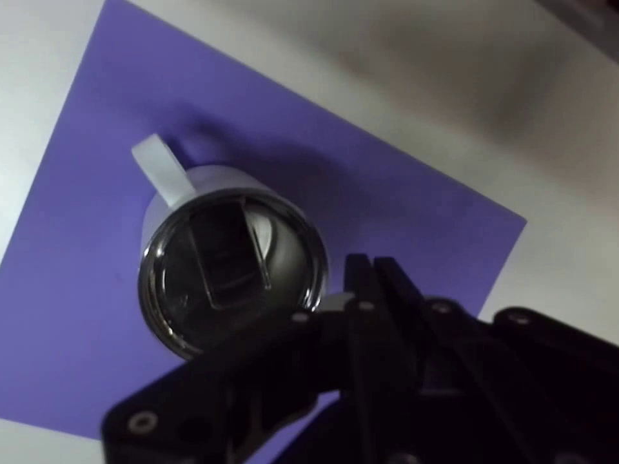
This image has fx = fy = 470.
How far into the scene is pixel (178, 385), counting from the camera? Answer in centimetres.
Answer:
9.4 cm
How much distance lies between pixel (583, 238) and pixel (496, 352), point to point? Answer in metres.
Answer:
0.349 m
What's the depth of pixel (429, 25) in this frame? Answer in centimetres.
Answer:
30.9 cm
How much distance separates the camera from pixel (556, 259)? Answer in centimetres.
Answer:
39.3 cm
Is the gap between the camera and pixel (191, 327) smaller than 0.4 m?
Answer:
yes
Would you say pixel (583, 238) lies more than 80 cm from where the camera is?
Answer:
no
